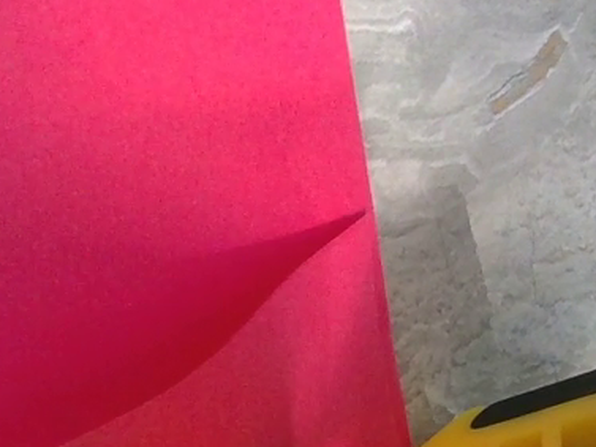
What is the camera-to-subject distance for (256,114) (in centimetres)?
8.9

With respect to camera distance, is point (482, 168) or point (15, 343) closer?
point (15, 343)

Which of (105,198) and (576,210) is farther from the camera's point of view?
(576,210)

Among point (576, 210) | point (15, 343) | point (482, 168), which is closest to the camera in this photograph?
point (15, 343)

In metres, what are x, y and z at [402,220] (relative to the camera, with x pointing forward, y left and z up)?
(0.110, -0.018, 0.000)

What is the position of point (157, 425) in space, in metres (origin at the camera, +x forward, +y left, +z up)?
(0.082, 0.019, -0.027)

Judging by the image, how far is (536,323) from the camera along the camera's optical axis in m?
0.139

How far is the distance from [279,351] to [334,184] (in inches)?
1.08

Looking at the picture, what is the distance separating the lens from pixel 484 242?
0.124 meters

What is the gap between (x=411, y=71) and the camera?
0.346 feet

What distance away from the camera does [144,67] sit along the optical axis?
0.079 metres

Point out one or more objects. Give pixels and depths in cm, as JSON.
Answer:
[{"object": "sheet", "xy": [59, 171], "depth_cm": 7.5}]

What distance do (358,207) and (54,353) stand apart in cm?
5.2

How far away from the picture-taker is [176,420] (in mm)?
84

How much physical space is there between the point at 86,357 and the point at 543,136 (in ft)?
0.324

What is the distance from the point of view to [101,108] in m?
0.077

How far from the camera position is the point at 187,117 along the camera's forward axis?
0.272 feet
